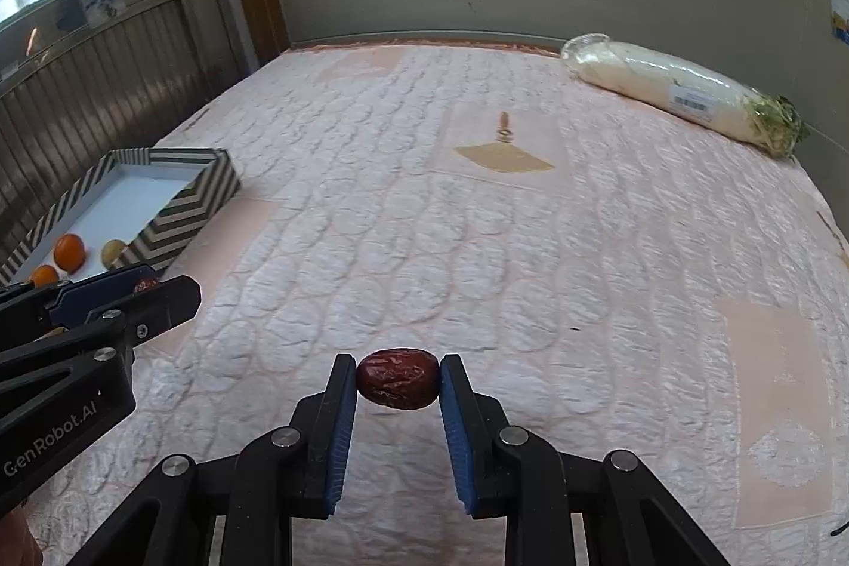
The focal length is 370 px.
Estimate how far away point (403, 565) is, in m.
0.103
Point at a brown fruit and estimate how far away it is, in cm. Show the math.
Pixel: (403, 378)
Edges: (398, 348), (398, 408)
Size in pixels = 408 - 348 = 60 px
Physical size ≈ 2.0 cm
Depth = focal length × physical size / size in pixels = 370 × 2.0 / 60 = 12.3 cm
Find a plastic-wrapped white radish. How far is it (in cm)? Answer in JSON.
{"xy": [667, 82], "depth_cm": 27.0}
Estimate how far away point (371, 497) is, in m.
0.123
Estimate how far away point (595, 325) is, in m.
0.160
